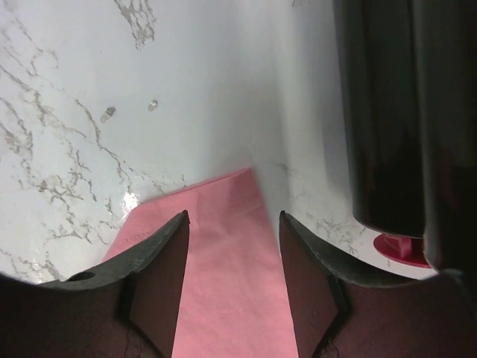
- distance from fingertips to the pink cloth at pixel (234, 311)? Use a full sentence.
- Measured at the fingertips, my distance to the pink cloth at pixel (234, 311) is 6.7 cm.
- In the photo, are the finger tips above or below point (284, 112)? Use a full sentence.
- In the photo, the finger tips are below point (284, 112).
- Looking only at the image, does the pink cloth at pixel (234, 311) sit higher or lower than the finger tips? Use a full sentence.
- In the image, the pink cloth at pixel (234, 311) appears lower than the finger tips.
